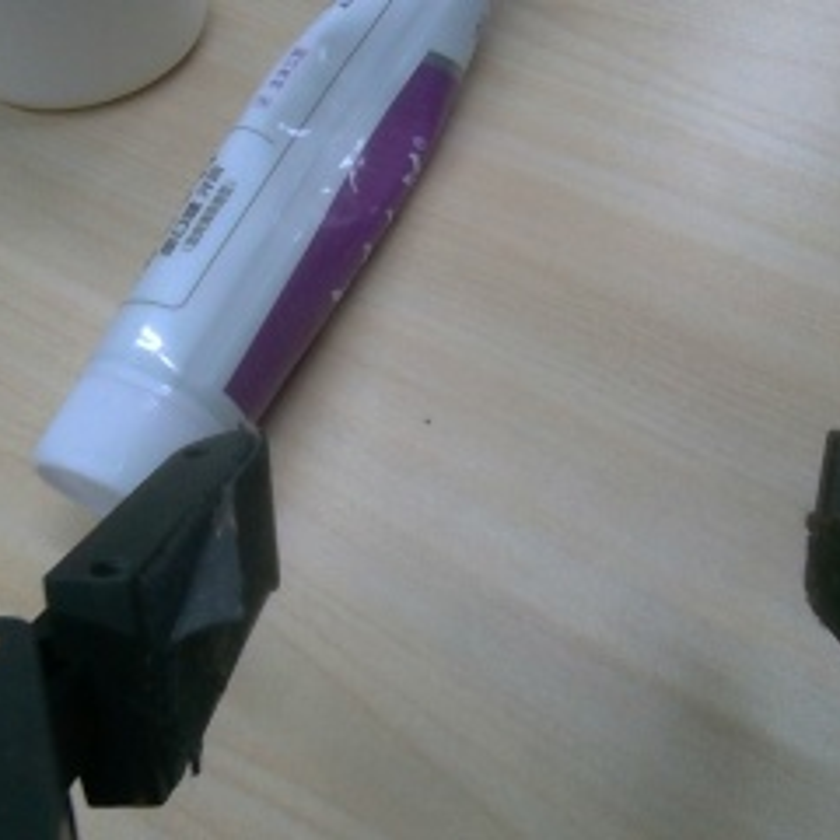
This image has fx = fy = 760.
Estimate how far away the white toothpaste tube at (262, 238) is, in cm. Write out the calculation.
Actual size ~ 3.3 cm
Edges: (193, 194), (343, 290)
Size in the image = sqrt((343 - 193)**2 + (290 - 194)**2) = 178 px
Depth = focal length * actual size / size in the image = 760 * 3.3 / 178 = 14.1 cm
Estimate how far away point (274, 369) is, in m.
0.141
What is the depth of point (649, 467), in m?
0.147
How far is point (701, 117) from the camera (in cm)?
19.4
